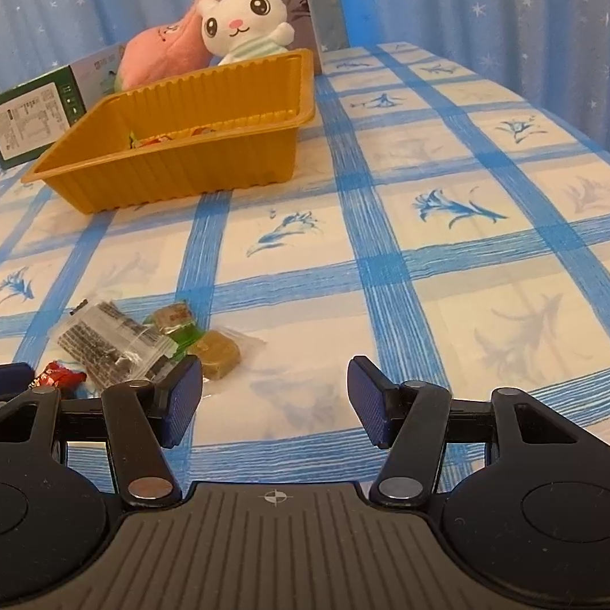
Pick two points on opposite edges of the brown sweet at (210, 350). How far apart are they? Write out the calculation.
Physical size ~ 2.3 cm
Edges: (200, 338), (229, 371)
Size in pixels = sqrt((229 - 200)**2 + (371 - 338)**2) = 44 px
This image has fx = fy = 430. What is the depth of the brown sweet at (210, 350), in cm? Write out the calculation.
Distance = focal length * physical size / size in pixels = 430 * 2.3 / 44 = 22.5 cm
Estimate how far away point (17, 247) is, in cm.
38.8
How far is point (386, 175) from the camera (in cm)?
33.5
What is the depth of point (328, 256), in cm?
27.1
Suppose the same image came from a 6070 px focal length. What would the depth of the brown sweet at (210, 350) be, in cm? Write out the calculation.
Distance = focal length * physical size / size in pixels = 6070 * 2.3 / 44 = 317.3 cm
